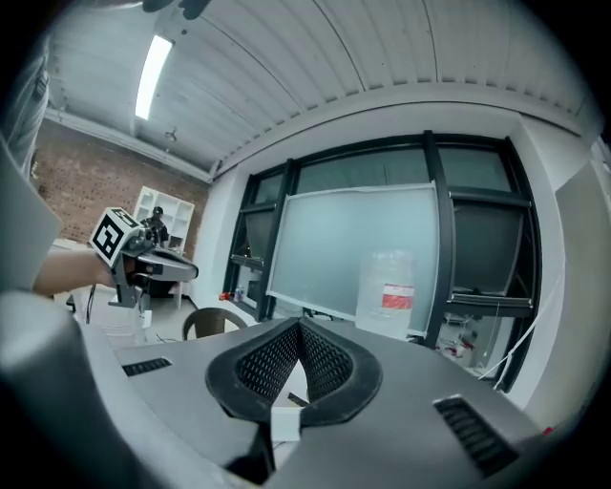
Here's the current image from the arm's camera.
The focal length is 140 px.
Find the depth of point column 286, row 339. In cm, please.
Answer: 8.6 cm
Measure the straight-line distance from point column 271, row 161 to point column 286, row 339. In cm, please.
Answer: 242.2 cm
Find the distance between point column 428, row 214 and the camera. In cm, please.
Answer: 97.2 cm
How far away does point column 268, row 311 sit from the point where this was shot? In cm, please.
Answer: 172.7 cm
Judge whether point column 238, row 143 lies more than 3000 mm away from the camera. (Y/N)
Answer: N
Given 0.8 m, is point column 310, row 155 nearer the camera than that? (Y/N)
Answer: N
